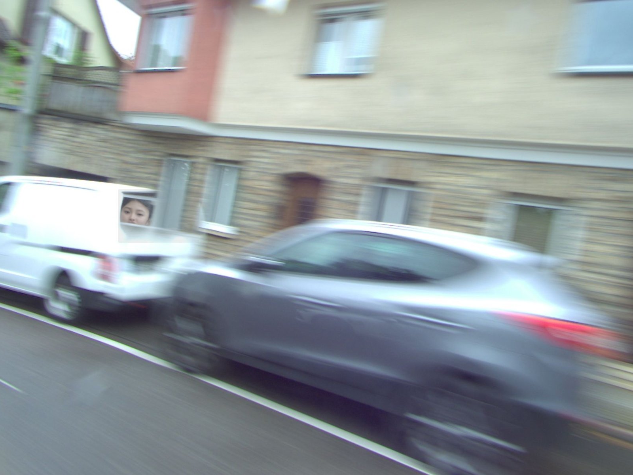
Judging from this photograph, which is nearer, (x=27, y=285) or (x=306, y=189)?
(x=27, y=285)

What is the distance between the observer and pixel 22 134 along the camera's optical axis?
1058cm

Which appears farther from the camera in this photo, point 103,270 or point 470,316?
point 103,270

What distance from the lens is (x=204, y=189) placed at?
8.90 meters

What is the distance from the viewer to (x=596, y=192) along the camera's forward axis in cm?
527

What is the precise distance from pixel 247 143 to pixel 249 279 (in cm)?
536

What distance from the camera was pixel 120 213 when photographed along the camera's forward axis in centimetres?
500

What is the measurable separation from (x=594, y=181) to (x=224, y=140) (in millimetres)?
6924

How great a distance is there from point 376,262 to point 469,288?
741 mm

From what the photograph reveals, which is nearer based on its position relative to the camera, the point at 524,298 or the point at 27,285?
the point at 524,298

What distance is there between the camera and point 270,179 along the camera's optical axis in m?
8.00

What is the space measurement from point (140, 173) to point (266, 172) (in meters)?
3.86

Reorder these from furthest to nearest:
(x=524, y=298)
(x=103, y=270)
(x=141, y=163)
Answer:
(x=141, y=163), (x=103, y=270), (x=524, y=298)

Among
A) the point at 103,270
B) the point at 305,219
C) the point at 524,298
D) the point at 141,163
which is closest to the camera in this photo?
the point at 524,298

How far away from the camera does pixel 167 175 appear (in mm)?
9772

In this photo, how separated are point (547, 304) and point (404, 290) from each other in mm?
954

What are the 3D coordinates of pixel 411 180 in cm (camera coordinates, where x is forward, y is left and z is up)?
(657, -162, 93)

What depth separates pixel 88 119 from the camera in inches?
417

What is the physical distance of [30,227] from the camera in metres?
5.42

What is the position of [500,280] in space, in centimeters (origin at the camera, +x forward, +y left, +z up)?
(266, -129, -29)

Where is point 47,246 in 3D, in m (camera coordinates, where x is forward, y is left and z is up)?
(5.27, 3.49, -0.11)

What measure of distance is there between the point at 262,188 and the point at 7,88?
9.40 metres

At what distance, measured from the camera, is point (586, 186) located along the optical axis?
5309 mm
